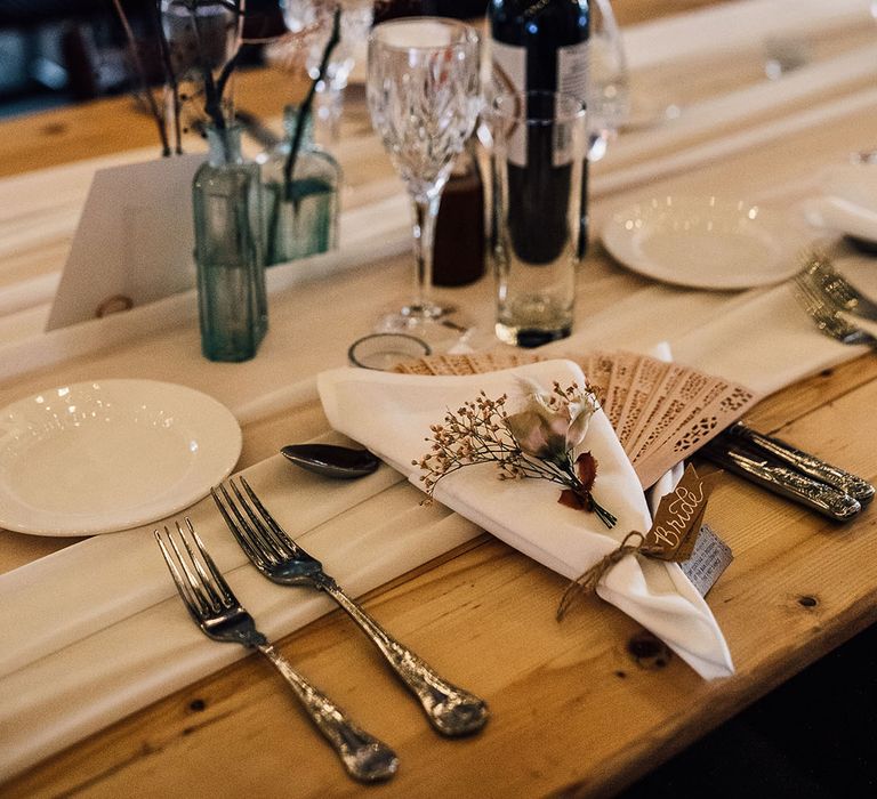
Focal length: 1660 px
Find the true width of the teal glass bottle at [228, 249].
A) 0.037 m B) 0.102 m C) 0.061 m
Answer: A
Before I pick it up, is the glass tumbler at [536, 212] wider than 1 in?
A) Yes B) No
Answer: A
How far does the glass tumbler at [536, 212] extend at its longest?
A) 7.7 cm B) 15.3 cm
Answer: B
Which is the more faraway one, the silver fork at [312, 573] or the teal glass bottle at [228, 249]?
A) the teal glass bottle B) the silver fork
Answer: A
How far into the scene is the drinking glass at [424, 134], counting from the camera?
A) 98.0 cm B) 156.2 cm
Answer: A
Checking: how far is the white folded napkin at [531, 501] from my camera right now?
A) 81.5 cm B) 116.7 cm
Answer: A
